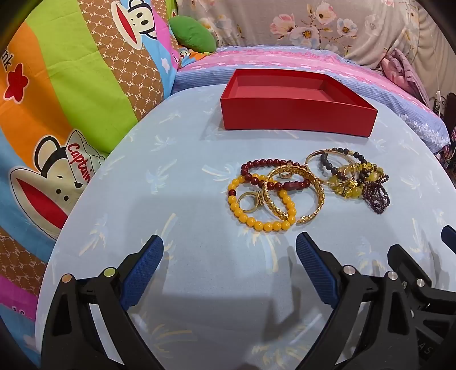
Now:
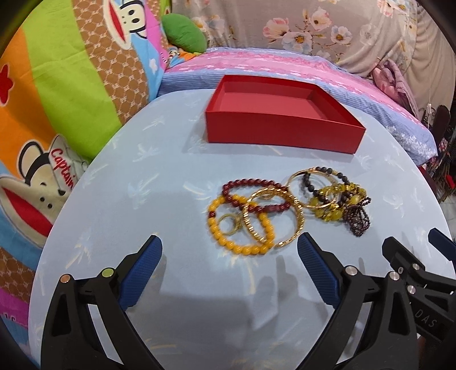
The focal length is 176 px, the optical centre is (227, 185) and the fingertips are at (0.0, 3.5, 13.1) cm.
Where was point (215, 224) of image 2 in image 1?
[235, 202]
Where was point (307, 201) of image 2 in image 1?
[326, 179]
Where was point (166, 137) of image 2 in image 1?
[183, 128]
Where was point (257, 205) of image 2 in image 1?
[277, 182]
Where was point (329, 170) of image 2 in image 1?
[345, 150]
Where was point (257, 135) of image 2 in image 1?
[273, 120]
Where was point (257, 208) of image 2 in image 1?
[277, 185]
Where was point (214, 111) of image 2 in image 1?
[229, 98]
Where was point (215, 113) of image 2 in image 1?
[230, 100]
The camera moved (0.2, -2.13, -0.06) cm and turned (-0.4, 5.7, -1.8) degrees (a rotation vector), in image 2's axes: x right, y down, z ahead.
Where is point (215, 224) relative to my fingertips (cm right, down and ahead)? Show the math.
Same point in image 1: (235, 202)
Lens distortion: small
Corrected for the turn = (235, 202) rotated by (0.4, -5.7, 1.8) degrees = (217, 201)
Parallax in y = 201 − 224 = -23 px
Pixels from centre = 201 − 185 = 16 px
Depth = (focal length × move down − pixels from centre × move ahead) ÷ parallax = (176 × (-2.13) − 16 × (-0.06)) ÷ (-23) = (-374.88 − (-0.96)) ÷ (-23) = -373.92 ÷ (-23) = 16.3 cm
Right of the camera ≈ -1.2 cm
Down from the camera ≈ 3.8 cm
From the fingertips = (right, down, depth) − fingertips = (-1.2, 3.8, 16.3) − (0.0, 3.5, 13.1) = (-1.2, 0.3, 3.2) cm
Between the fingers? no
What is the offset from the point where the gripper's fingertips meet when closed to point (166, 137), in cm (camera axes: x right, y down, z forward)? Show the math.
Same point in image 1: (183, 128)
Lens distortion: small
Corrected for the turn = (183, 128) rotated by (0.4, -5.7, 1.8) degrees = (166, 123)
Parallax in y = 123 − 137 = -14 px
Pixels from centre = 123 − 185 = -62 px
Depth = (focal length × move down − pixels from centre × move ahead) ÷ parallax = (176 × (-2.13) − (-62) × (-0.06)) ÷ (-14) = (-374.88 − 3.72) ÷ (-14) = -378.6 ÷ (-14) = 27.0 cm
Right of the camera ≈ -10.1 cm
Down from the camera ≈ -7.9 cm
From the fingertips = (right, down, depth) − fingertips = (-10.1, -7.9, 27.0) − (0.0, 3.5, 13.1) = (-10.1, -11.4, 13.9) cm
Between the fingers? no
